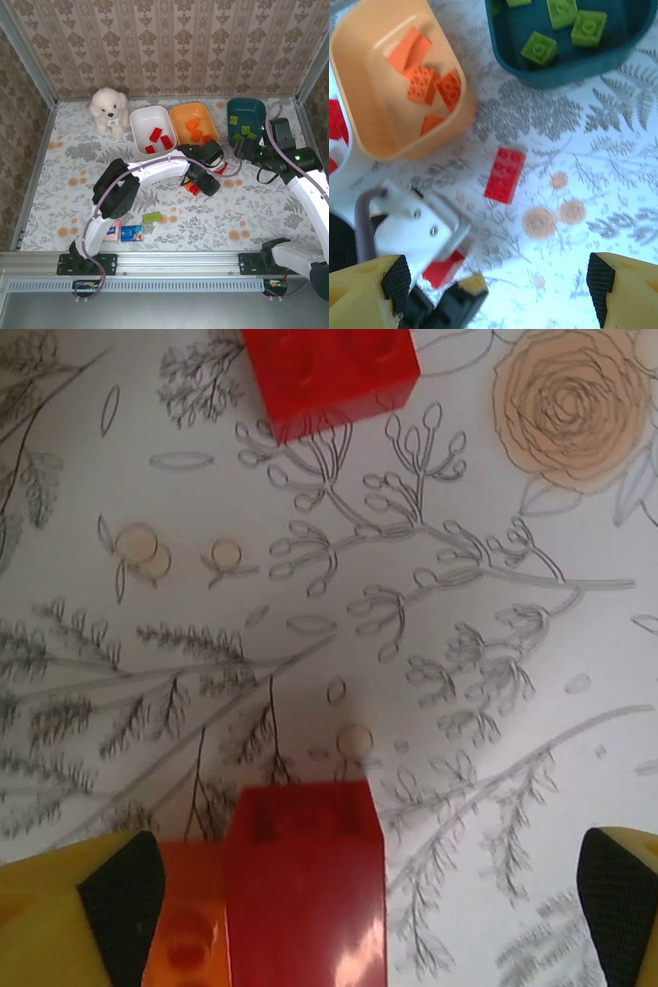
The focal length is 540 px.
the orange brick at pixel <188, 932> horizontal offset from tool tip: 0.04 m left
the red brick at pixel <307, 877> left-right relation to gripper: left
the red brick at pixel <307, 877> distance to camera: 0.10 m
